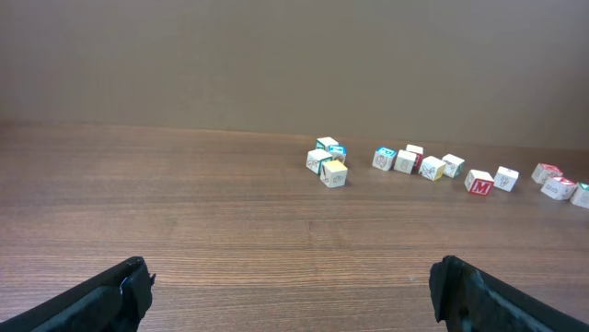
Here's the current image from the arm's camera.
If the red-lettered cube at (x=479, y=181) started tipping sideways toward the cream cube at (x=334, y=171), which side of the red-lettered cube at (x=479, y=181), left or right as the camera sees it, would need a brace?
left

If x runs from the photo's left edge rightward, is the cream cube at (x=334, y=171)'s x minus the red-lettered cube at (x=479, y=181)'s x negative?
yes

